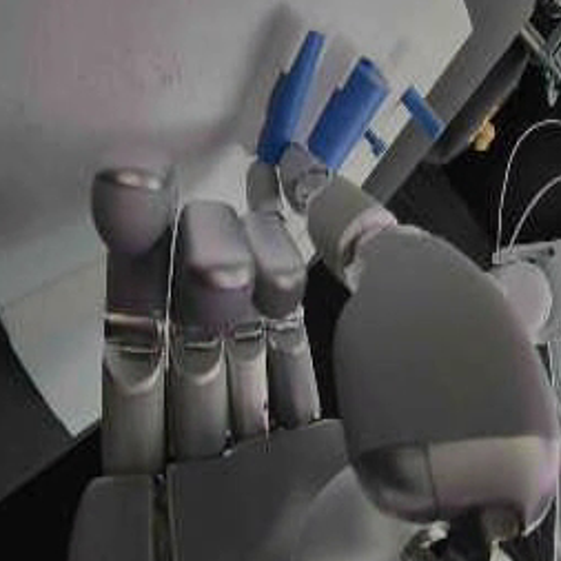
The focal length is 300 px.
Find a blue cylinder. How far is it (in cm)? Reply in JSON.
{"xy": [353, 107], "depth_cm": 14.2}
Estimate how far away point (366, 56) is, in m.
0.169
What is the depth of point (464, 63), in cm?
35.8
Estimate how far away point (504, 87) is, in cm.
118.6
